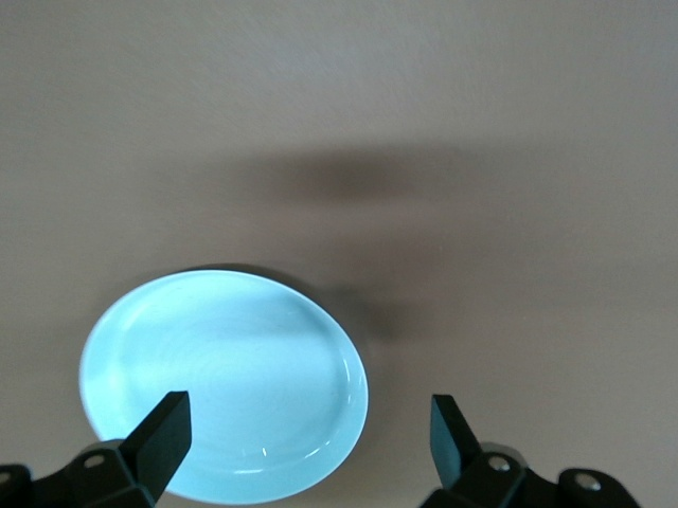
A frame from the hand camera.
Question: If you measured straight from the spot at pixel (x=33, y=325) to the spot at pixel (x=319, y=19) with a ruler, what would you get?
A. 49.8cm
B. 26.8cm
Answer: B.

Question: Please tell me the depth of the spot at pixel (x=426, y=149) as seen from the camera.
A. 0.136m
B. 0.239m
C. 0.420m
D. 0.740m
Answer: B.

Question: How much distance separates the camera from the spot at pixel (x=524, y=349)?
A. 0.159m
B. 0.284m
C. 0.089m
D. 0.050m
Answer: B.

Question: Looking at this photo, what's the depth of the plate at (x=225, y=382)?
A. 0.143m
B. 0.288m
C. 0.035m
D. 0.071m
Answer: B.

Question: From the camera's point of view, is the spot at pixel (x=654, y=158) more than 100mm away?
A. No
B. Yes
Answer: B.

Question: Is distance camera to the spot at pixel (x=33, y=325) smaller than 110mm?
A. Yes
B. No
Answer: B.

